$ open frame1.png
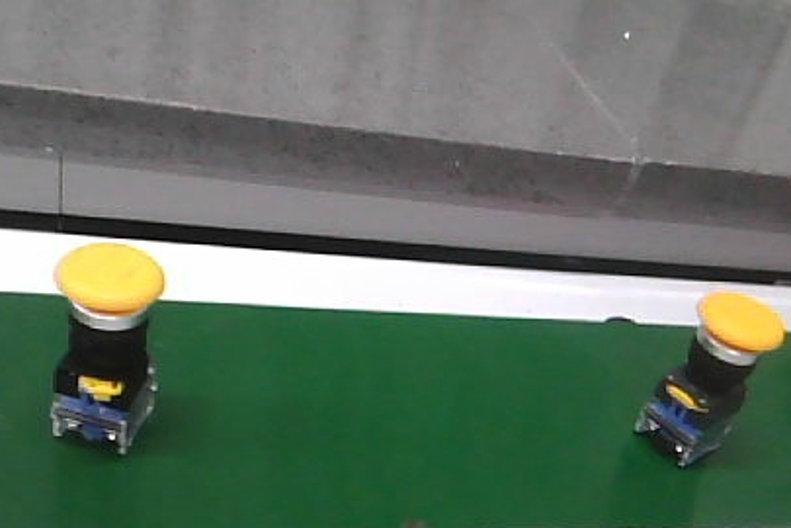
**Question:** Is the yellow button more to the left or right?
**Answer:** Left.

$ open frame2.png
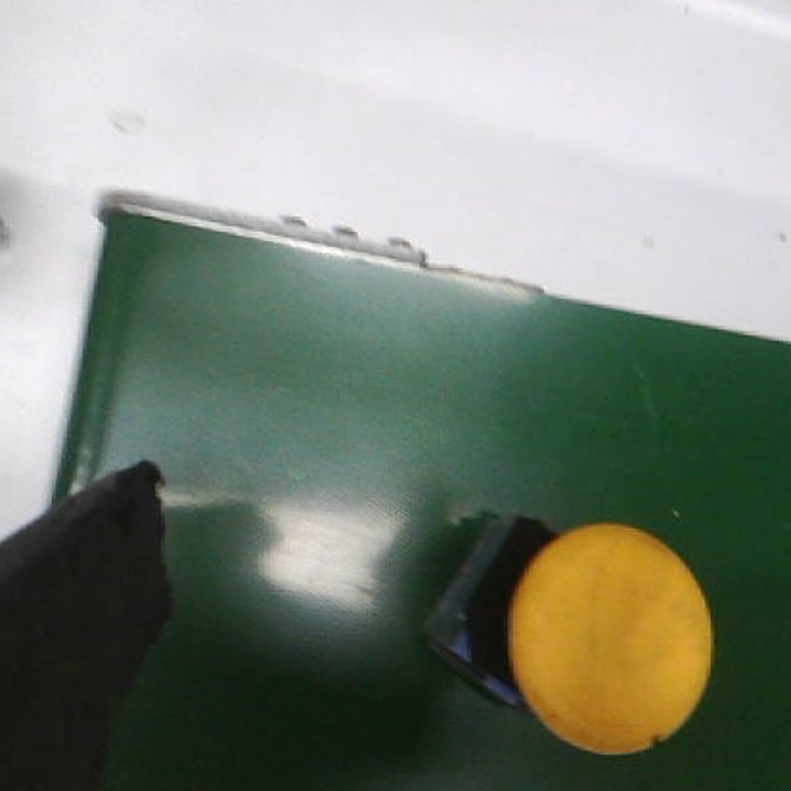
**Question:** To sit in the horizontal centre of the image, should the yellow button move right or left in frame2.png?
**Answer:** Left.

